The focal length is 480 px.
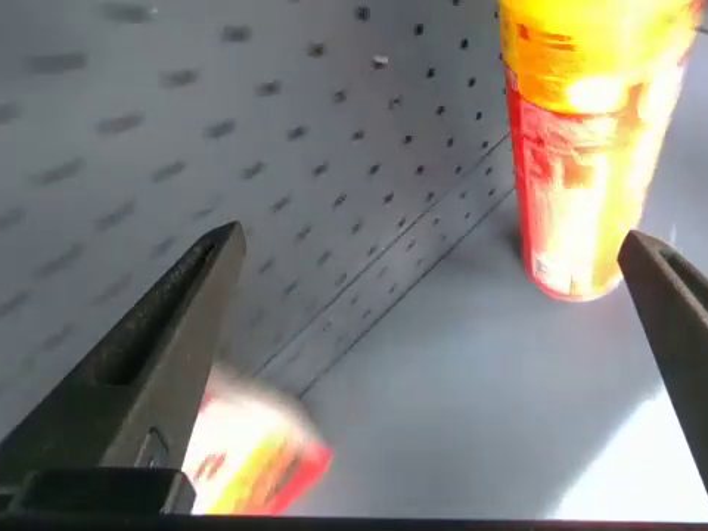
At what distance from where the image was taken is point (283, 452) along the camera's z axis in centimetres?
26.2

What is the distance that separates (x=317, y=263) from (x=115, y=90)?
0.439 ft

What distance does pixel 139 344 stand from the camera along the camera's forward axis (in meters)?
0.089

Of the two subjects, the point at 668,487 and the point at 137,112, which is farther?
the point at 668,487

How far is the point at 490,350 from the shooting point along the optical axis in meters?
0.306

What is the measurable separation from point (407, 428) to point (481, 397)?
4.9 centimetres

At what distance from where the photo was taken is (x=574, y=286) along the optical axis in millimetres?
286

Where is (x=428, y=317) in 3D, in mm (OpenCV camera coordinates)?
(51, 36, 331)

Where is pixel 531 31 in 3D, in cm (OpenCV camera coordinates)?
(5.9, -7.8, 15.8)

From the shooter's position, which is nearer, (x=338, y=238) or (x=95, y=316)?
(x=95, y=316)

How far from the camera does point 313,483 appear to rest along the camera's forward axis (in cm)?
30.3

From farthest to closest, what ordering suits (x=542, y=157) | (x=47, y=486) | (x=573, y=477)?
(x=573, y=477) > (x=542, y=157) > (x=47, y=486)

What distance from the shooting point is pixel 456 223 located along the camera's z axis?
1.098 feet

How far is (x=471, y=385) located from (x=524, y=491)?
6.6 cm

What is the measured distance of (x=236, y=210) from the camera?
219 millimetres

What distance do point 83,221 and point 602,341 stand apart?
0.276 m

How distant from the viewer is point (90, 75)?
15.8 centimetres

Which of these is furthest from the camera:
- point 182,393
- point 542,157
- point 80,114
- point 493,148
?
point 493,148

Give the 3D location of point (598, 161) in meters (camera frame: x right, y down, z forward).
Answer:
(0.100, -0.043, 0.192)

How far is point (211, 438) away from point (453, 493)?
14.3 centimetres

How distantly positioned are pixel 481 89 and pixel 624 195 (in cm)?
10.3

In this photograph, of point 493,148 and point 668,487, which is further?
point 493,148

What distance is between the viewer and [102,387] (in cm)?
7.9
